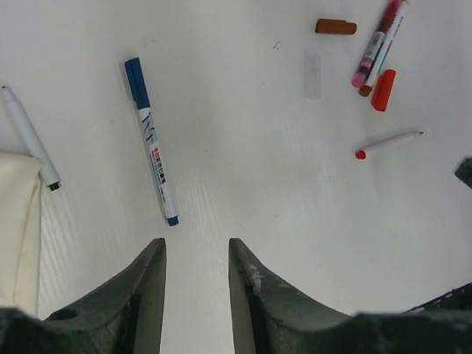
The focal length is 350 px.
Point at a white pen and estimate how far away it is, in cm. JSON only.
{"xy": [49, 174], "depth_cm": 26.3}
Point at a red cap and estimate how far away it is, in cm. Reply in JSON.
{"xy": [382, 95], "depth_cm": 34.5}
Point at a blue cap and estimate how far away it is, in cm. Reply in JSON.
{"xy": [134, 72], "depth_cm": 27.3}
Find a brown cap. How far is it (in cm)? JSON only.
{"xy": [324, 26], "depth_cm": 32.1}
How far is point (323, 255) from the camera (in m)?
0.346
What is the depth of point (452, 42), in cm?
37.5
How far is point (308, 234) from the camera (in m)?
0.339
